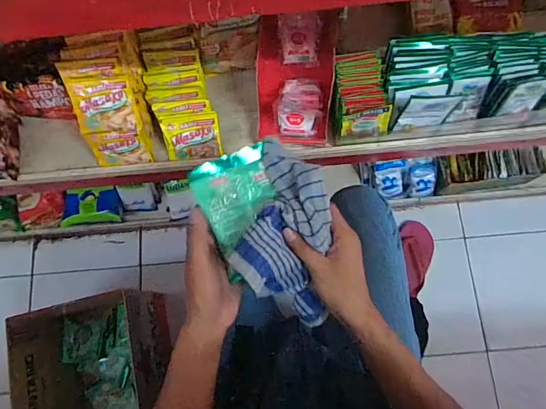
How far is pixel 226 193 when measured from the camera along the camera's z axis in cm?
46.3

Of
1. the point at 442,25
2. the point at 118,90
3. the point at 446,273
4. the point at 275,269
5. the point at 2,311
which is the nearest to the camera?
the point at 275,269

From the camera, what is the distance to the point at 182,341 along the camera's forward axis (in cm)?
43.8

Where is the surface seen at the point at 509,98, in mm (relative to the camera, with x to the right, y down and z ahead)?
(340, -152, 568)

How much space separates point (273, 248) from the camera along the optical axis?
1.437 feet

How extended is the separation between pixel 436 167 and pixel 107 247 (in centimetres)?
91.1

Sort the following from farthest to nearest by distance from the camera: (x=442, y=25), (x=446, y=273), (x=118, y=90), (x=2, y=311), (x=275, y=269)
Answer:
(x=2, y=311) → (x=446, y=273) → (x=442, y=25) → (x=118, y=90) → (x=275, y=269)

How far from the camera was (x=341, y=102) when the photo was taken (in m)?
0.59

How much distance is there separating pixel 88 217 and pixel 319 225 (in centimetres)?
73.9

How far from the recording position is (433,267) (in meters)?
1.11

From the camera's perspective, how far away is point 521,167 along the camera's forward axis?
962 millimetres

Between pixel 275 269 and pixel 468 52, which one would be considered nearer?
pixel 275 269

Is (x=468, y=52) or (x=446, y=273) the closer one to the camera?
(x=468, y=52)

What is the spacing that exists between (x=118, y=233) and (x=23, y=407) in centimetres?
46.5

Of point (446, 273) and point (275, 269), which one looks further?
point (446, 273)

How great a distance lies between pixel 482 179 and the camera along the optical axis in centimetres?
97.6

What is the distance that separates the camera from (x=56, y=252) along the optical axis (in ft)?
3.63

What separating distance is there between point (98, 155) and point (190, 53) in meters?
0.22

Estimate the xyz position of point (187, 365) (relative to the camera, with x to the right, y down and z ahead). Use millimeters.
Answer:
(-95, 179, 440)

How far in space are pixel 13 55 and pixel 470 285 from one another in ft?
3.68

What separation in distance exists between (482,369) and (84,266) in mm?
1107

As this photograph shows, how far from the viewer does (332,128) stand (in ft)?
2.08

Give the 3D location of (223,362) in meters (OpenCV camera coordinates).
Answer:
(-0.070, 0.225, 0.562)
